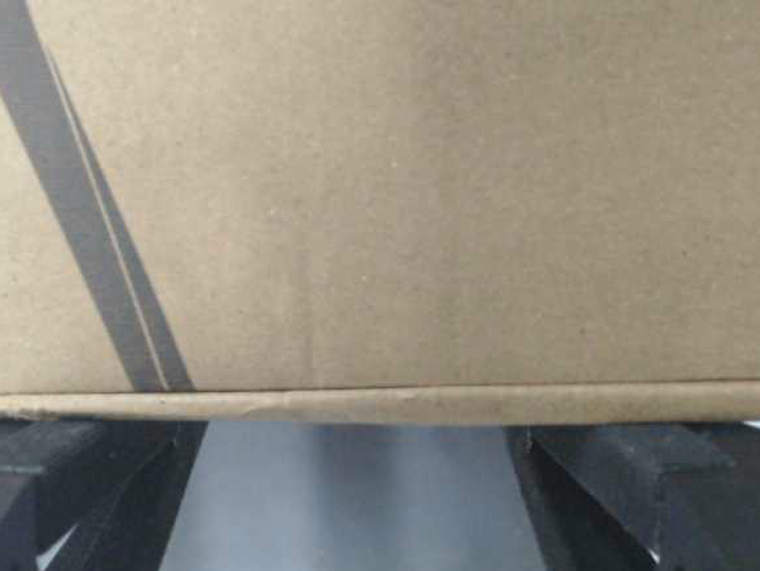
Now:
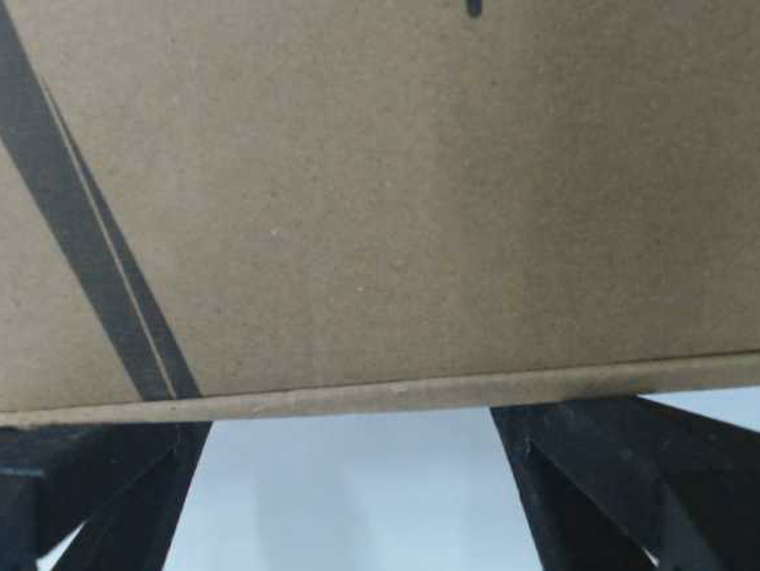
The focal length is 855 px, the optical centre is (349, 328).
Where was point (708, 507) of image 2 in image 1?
on the gripper
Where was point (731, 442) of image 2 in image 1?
on the gripper
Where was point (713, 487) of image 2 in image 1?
on the gripper
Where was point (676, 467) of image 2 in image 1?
on the gripper
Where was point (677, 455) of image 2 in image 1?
on the gripper
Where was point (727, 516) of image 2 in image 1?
on the gripper
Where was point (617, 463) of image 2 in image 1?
on the gripper
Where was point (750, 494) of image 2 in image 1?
on the gripper
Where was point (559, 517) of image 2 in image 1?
on the gripper
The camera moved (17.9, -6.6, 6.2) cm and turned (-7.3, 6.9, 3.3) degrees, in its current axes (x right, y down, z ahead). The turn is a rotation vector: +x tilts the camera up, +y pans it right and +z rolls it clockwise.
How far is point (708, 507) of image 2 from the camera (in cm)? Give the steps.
Same point in image 1: it moves with the camera, so can't triangulate
Depth ≈ 8.6 cm
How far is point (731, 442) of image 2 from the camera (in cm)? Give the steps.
Same point in image 1: it moves with the camera, so can't triangulate
Depth ≈ 9.8 cm
